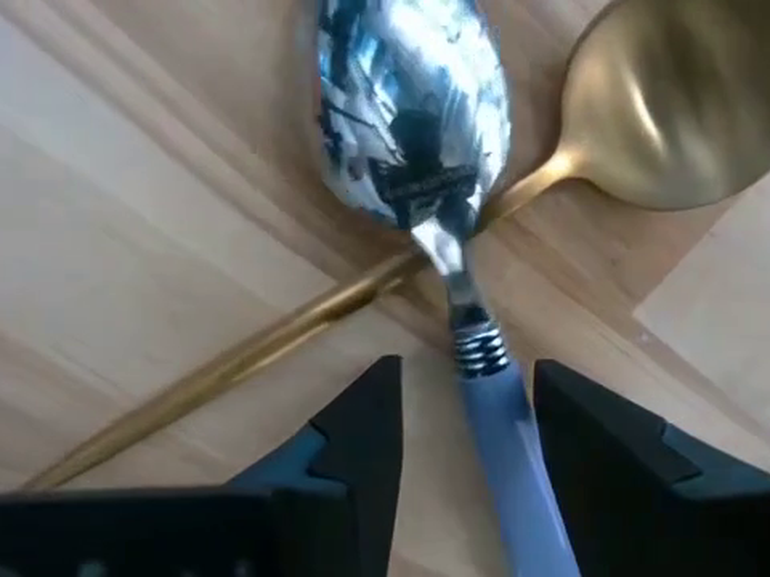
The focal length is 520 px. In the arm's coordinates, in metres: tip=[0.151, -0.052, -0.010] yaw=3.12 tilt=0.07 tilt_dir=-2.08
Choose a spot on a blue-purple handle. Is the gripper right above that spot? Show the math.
Blue-purple handle: pixel (490, 399)
Going straight down, the gripper lands at: (483, 377)
Error right in the picture ≈ 0.000 m
Error up in the picture ≈ 0.000 m
Picture right, in the arm's axes = (cos(yaw), sin(yaw)) = (cos(3.12), sin(3.12)) = (-1.000, 0.022)
Picture up, in the arm's axes = (-sin(yaw), cos(yaw)) = (-0.022, -1.000)
Move = error right · picture right + error up · picture up = 0.000 · (-1.000, 0.022) + 0.000 · (-0.022, -1.000) = (0.000, 0.000) m
New position = tip + move = (0.151, -0.052) + (0.000, 0.000) = (0.151, -0.052) m
Distance to move = √(0.000² + 0.000²) = 0.000 m
Lined up (within 0.02 m)? 0.000 < 0.02, so yes
